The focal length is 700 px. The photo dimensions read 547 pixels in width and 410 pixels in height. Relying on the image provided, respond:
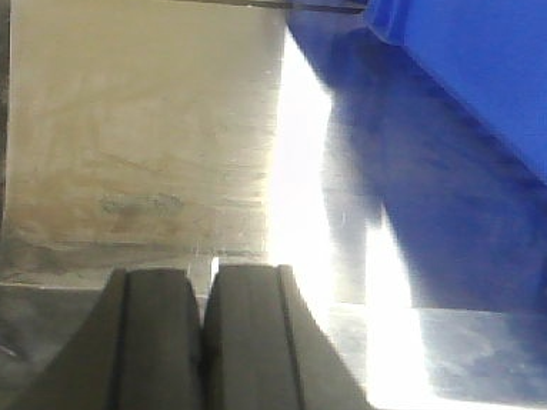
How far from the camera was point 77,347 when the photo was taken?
87 millimetres

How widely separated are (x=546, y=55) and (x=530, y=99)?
22mm

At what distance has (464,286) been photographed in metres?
0.249

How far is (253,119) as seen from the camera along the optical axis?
0.343 meters

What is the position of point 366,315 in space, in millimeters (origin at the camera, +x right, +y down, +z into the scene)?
(26, 31, 206)

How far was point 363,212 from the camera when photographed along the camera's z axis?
28.3cm

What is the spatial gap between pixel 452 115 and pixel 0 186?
0.232 meters

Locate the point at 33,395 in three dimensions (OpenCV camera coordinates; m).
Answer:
(-0.027, 0.021, 0.079)

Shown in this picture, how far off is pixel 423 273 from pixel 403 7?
23.6 centimetres

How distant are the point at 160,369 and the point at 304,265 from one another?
16.4 cm

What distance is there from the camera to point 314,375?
3.37 inches

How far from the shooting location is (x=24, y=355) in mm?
176

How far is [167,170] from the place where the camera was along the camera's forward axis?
0.289m

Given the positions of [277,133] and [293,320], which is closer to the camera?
[293,320]

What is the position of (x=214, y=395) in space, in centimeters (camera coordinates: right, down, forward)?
(-0.7, 2.1, 8.1)

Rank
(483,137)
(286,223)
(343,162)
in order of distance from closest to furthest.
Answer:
1. (286,223)
2. (343,162)
3. (483,137)

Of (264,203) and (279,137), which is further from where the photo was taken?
(279,137)

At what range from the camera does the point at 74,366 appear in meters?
0.084

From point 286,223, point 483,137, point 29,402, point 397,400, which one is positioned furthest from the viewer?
point 483,137

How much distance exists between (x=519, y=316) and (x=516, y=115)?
0.418ft

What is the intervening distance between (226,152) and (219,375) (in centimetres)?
23.0

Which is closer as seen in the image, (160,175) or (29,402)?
(29,402)

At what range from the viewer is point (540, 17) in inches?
12.11
